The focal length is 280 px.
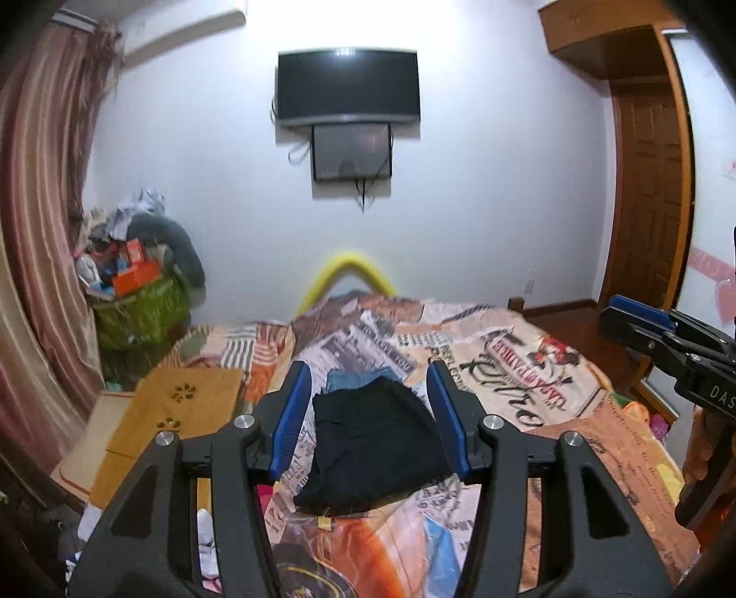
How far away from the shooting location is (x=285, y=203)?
138.4cm

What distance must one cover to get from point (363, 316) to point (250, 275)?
3.242 ft

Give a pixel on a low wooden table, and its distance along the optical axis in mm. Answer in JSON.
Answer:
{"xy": [180, 405], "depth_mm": 564}

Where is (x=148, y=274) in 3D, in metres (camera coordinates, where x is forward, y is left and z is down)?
(1.066, 1.078, -0.109)

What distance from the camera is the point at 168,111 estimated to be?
1037 millimetres

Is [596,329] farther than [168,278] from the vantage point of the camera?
Yes

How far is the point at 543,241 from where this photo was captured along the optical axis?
169.0 centimetres

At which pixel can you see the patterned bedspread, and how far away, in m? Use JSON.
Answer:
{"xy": [529, 359], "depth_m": 0.614}

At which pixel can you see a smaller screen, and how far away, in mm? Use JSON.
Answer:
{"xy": [352, 154], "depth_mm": 1272}

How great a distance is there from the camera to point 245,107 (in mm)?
1138

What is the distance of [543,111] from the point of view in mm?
1313

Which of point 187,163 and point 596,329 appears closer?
point 187,163

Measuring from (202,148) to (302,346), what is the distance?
1.261 m

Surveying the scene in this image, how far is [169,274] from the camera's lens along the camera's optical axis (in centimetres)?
125.7

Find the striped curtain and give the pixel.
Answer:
(42, 230)

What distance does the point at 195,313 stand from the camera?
5.044ft

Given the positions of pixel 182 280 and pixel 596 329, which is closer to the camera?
pixel 182 280

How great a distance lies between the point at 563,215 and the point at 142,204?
269.1 cm

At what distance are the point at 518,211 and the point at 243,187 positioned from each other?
64.63 inches

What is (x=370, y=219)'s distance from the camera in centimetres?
148.5

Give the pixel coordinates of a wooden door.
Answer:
[649, 193]

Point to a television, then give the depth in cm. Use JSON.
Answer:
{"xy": [347, 85], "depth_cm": 112.2}

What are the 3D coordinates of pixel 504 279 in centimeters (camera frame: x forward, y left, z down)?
(176.2, -91.8, -11.7)
